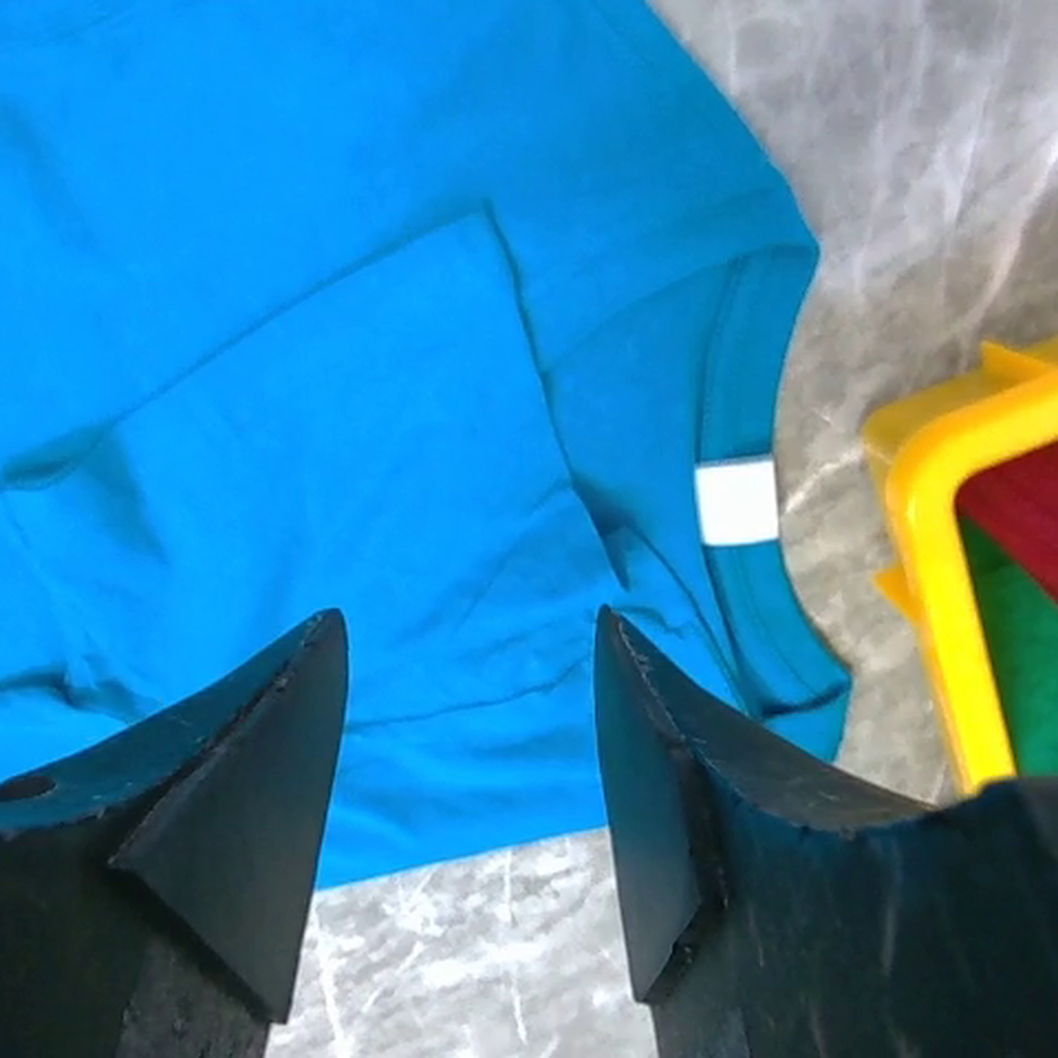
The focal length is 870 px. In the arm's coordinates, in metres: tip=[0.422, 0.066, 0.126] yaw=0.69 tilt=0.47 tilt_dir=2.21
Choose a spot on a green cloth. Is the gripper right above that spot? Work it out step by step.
Green cloth: at (1041, 660)
Spot straight below the gripper: (474, 432)
Offset right in the image ≈ 0.159 m
Offset up in the image ≈ -0.054 m
Image right, in the arm's axes = (cos(yaw), sin(yaw)) = (cos(0.69), sin(0.69)) = (0.771, 0.637)
Image up, in the arm's axes = (-sin(yaw), cos(yaw)) = (-0.637, 0.771)
Move = offset right * image right + offset up * image up = 0.159 * (0.771, 0.637) + (-0.054) * (-0.637, 0.771) = (0.157, 0.060) m
Target = tip + move = (0.422, 0.066) + (0.157, 0.060) = (0.579, 0.126) m
Length of the move = sqrt(0.157^2 + 0.060^2) = 0.168 m
Lined up (within 0.02 m)? 0.168 >= 0.02, so no
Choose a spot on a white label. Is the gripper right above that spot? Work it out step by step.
White label: at (737, 497)
Spot straight below the gripper: (474, 432)
Offset right in the image ≈ 0.079 m
Offset up in the image ≈ -0.019 m
Image right, in the arm's axes = (cos(yaw), sin(yaw)) = (cos(0.69), sin(0.69)) = (0.771, 0.637)
Image up, in the arm's axes = (-sin(yaw), cos(yaw)) = (-0.637, 0.771)
Move = offset right * image right + offset up * image up = 0.079 * (0.771, 0.637) + (-0.019) * (-0.637, 0.771) = (0.073, 0.036) m
Target = tip + move = (0.422, 0.066) + (0.073, 0.036) = (0.495, 0.102) m
Length of the move = sqrt(0.073^2 + 0.036^2) = 0.081 m
Lined up (within 0.02 m)? 0.081 >= 0.02, so no
